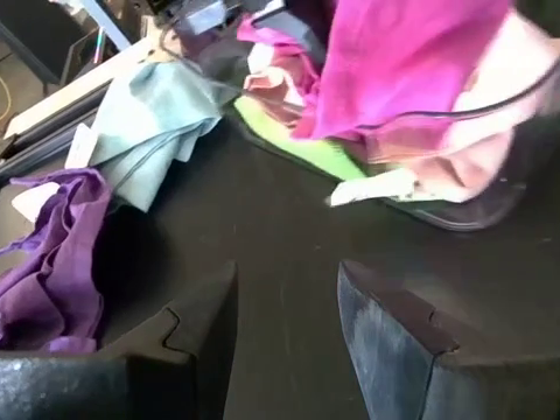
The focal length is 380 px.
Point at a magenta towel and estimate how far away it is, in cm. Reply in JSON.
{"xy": [407, 44], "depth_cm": 18.7}
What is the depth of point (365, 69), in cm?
19.7
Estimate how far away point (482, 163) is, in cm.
19.3
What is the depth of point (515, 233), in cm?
19.7
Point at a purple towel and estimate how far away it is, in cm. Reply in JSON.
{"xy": [36, 313], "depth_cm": 26.8}
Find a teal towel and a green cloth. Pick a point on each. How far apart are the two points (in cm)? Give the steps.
Teal towel: at (158, 112), depth ≈ 33.7 cm
Green cloth: at (319, 152), depth ≈ 23.9 cm
Offset across the image ≈ 13.8 cm
Depth offset = 33.7 − 23.9 = 9.8 cm
Distance = √(offset across the image² + depth offset²) = √(13.8² + 9.8²) = 16.9 cm
